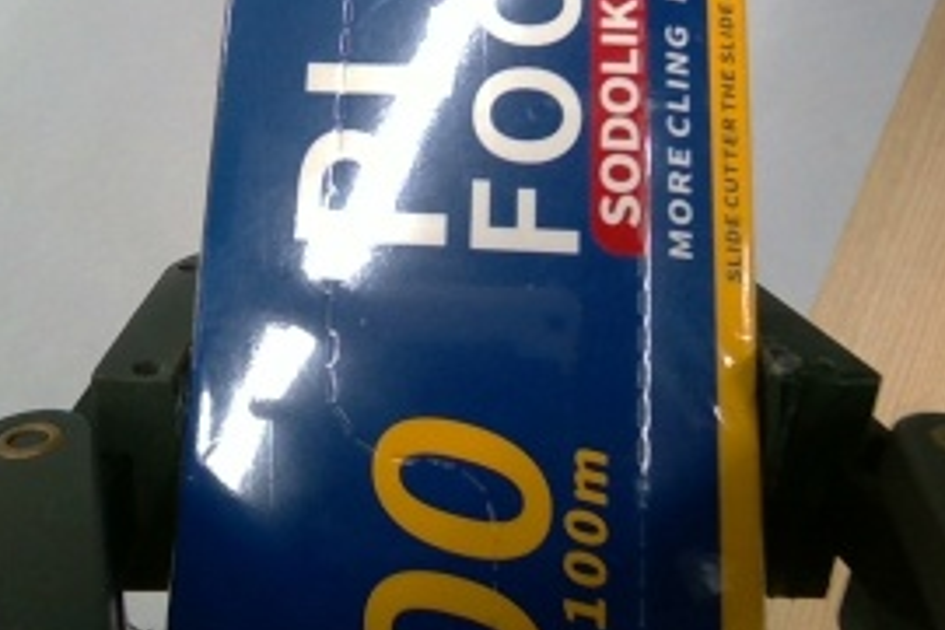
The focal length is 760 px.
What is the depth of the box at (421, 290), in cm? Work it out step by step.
True size: about 5.5 cm
Endpoints: (201, 290), (750, 290)
Size in pixels = 750 - 201 = 549 px
Depth = focal length * true size / size in pixels = 760 * 5.5 / 549 = 7.6 cm
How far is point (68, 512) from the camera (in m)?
0.063
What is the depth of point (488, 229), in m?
0.076
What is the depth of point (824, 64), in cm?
20.9
